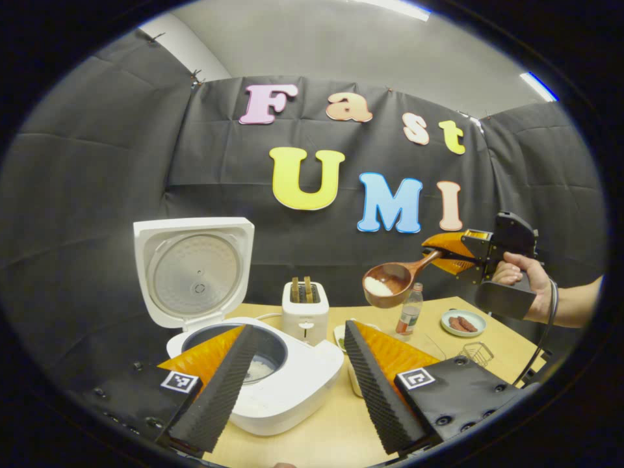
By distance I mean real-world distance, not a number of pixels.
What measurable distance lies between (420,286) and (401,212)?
1.733ft

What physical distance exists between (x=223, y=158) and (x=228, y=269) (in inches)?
27.17

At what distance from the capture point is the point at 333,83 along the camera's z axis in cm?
89.9

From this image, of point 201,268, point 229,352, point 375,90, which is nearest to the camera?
point 229,352

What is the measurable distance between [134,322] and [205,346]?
887 mm

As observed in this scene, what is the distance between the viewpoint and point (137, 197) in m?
0.622

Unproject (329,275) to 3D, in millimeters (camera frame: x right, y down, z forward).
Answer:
(83, 221, 962)

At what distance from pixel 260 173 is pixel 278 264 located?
0.478m

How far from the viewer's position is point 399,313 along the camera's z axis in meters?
0.781

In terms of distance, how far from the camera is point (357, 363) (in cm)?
10.1

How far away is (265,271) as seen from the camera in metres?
0.912

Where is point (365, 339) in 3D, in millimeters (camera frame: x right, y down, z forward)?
(35, 75, 113)

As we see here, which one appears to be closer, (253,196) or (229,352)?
(229,352)

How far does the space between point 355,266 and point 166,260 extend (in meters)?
0.837

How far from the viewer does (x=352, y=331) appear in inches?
4.99

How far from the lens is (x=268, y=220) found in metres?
0.898

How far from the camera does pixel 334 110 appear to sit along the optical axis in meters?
0.918

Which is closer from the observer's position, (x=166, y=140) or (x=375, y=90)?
(x=166, y=140)

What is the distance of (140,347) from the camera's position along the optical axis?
53.8 cm

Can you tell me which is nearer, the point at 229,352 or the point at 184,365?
the point at 184,365

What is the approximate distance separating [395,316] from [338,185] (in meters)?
0.706

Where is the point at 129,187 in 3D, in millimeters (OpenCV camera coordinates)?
(-726, -221, 574)

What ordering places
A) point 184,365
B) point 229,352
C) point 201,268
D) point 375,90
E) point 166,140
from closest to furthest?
point 184,365 < point 229,352 < point 201,268 < point 166,140 < point 375,90
